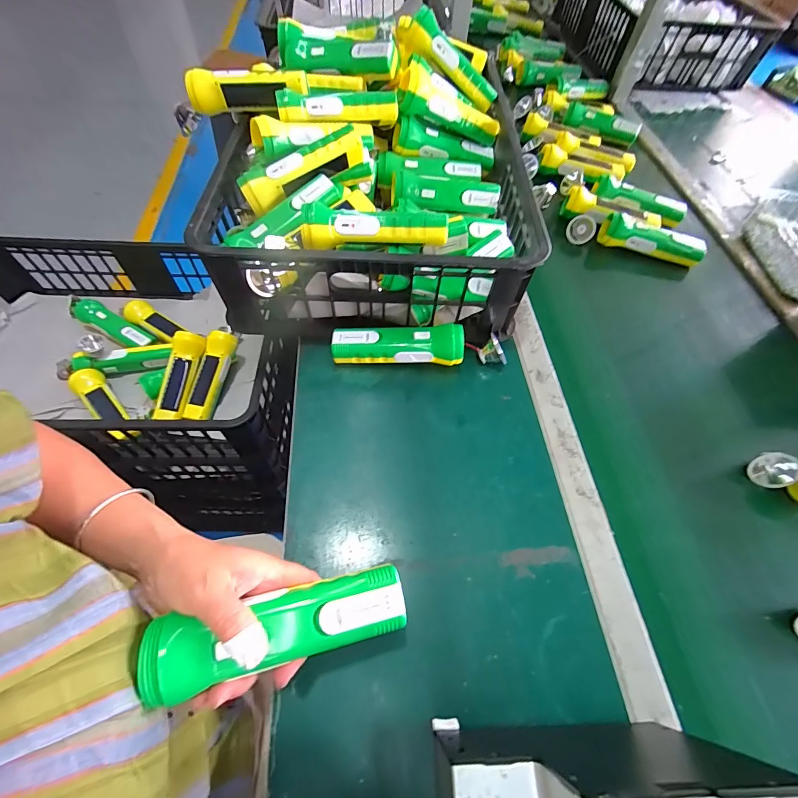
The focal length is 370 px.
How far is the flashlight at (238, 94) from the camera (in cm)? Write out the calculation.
Opposite edges: (186, 92), (307, 89)
Actual size ≈ 17.1 cm
Apparent size = √((307 - 186)² + (92 - 89)²) = 121 px
Depth = focal length · actual size / apparent size = 370 · 17.1 / 121 = 52.3 cm
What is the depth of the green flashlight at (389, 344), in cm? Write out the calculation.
Opposite edges: (331, 344), (465, 344)
Actual size ≈ 17.0 cm
Apparent size = 465 - 331 = 134 px
Depth = focal length · actual size / apparent size = 370 · 17.0 / 134 = 46.9 cm
